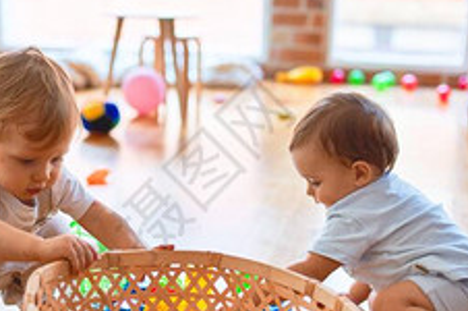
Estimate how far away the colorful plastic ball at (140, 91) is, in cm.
341.8
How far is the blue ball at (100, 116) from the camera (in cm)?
303.9
